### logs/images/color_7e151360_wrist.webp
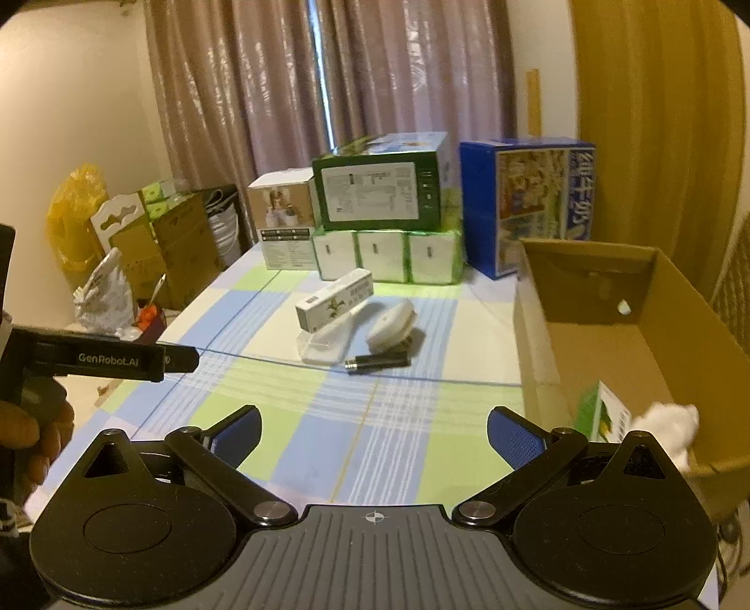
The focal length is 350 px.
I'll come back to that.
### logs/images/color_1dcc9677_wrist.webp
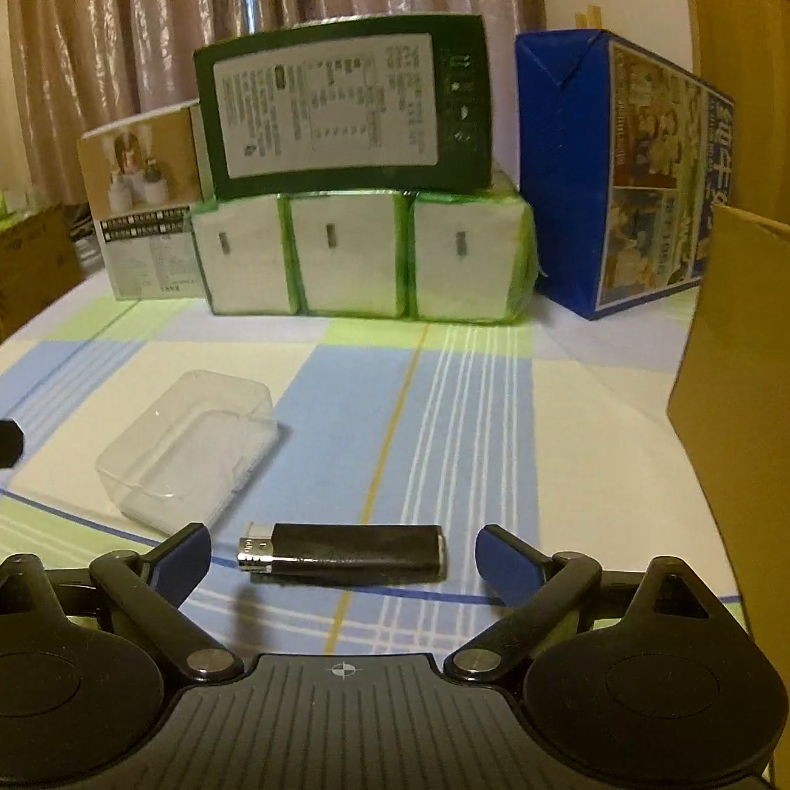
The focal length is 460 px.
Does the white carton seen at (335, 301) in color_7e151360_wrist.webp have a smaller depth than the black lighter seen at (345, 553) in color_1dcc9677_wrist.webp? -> No
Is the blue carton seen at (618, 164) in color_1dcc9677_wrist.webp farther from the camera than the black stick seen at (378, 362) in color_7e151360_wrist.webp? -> No
